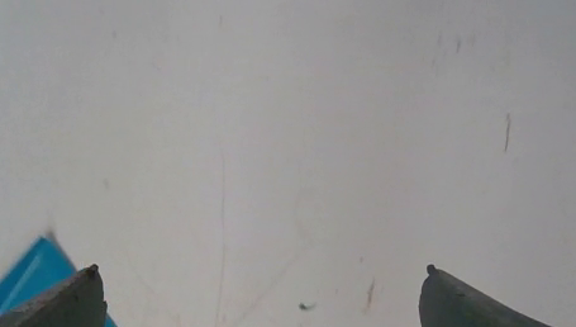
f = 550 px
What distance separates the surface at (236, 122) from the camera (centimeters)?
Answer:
43.3
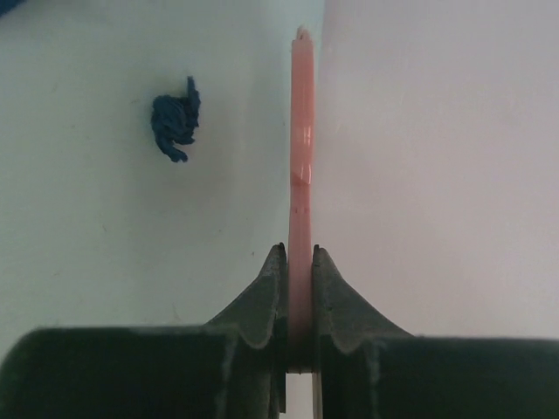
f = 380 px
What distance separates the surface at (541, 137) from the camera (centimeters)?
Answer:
27.9
